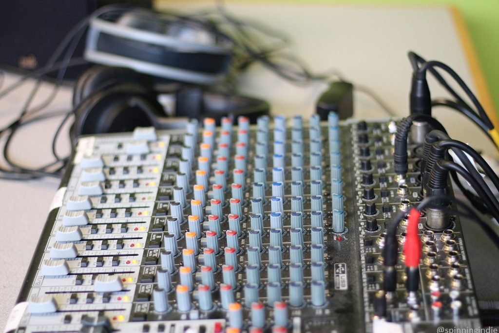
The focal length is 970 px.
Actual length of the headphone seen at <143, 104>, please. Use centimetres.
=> 19.4 centimetres.
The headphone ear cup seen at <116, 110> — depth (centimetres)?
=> 94.8 centimetres.
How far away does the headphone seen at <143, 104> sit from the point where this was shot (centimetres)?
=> 95.9 centimetres.
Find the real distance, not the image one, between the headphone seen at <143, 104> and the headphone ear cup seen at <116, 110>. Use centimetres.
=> 2.8 centimetres.
